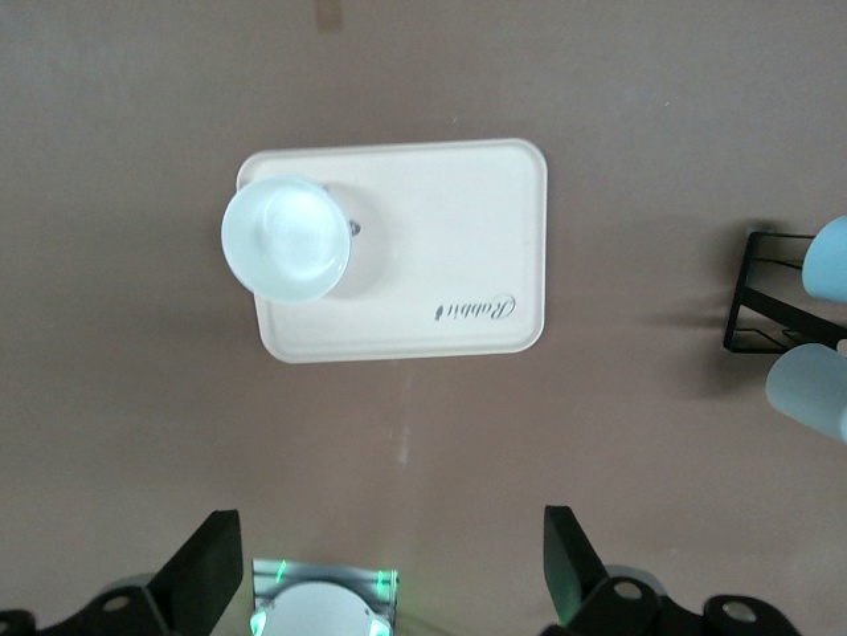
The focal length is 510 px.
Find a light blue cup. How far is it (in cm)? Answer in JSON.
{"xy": [283, 228], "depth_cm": 51.4}
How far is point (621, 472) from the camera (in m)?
0.622
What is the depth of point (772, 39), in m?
0.470
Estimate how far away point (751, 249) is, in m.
0.528
